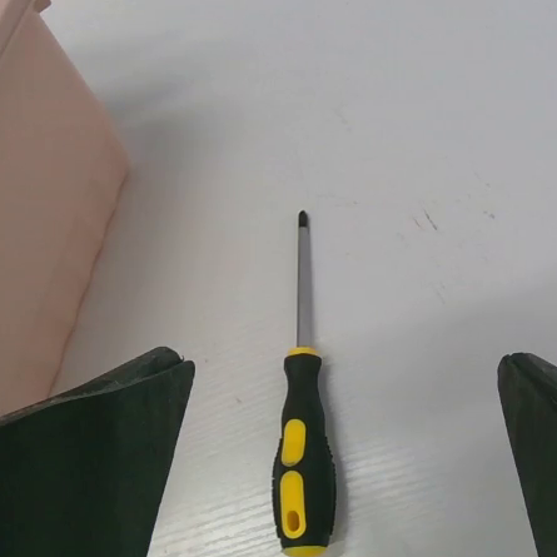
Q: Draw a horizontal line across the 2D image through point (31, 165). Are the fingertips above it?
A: no
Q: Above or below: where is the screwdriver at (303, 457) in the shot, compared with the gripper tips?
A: below
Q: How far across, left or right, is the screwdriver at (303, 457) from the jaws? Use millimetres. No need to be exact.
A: 20 left
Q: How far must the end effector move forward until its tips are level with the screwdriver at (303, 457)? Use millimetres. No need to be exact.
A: 25
